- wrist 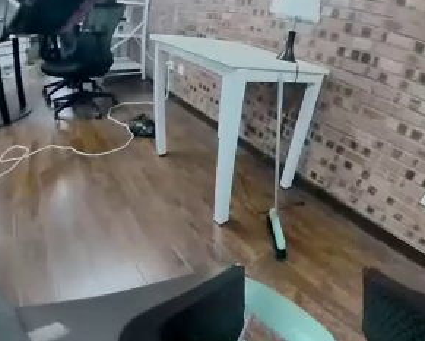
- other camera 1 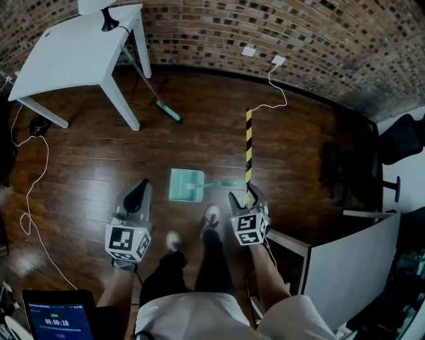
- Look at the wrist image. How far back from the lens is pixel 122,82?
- About 3.00 meters
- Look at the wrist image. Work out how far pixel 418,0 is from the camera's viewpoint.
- About 0.49 meters
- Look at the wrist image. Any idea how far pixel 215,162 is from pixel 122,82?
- About 2.20 meters
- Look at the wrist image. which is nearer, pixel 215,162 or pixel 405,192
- Pixel 405,192
